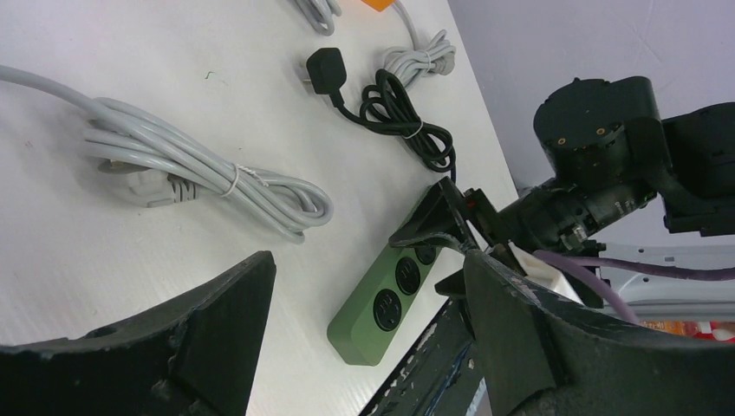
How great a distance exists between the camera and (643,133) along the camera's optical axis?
221mm

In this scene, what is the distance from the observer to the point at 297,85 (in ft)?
1.141

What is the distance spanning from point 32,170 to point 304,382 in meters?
0.222

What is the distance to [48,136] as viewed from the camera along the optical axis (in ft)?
0.668

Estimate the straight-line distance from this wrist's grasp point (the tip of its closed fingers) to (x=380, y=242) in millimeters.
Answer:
242

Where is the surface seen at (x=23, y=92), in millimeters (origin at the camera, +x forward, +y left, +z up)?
(200, 188, 63)

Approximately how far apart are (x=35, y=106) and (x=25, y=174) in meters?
0.039

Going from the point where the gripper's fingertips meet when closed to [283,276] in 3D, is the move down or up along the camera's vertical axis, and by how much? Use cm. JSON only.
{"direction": "down", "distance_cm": 3.5}

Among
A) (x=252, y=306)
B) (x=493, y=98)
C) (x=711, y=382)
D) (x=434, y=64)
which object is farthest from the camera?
(x=493, y=98)

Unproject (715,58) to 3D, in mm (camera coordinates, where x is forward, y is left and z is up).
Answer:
(554, -510, 225)

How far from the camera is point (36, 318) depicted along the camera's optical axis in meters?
0.186

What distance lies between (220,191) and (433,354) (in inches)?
11.70

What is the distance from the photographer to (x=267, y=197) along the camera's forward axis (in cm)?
26.0

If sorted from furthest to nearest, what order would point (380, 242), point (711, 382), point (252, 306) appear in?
point (380, 242)
point (252, 306)
point (711, 382)

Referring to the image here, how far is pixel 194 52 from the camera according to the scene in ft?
0.910

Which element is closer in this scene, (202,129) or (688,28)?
(202,129)

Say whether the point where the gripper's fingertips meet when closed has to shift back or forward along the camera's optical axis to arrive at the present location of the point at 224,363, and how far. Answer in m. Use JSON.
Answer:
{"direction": "back", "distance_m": 0.053}

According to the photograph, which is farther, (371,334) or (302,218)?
(371,334)

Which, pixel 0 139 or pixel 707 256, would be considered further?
pixel 707 256

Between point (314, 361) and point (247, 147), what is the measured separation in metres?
0.180

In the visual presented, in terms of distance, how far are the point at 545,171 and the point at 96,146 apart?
74.8cm

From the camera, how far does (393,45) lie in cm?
48.6

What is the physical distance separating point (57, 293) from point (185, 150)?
99 mm

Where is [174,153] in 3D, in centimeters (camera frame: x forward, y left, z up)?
(20.8, 11.1, 3.1)

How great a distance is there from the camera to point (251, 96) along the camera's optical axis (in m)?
0.308

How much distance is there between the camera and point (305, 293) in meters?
0.308

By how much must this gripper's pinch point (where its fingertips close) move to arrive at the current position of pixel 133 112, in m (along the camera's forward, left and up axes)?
(0.053, 0.128, 0.071)
